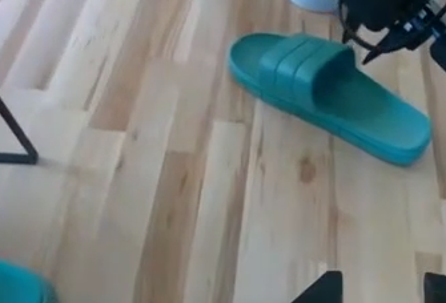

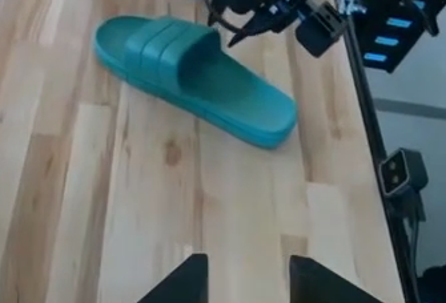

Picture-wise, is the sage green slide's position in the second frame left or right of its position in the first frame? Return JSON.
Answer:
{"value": "left"}
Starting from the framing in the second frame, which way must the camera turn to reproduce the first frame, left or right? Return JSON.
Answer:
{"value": "left"}
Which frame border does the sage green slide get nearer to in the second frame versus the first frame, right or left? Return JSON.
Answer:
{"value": "left"}
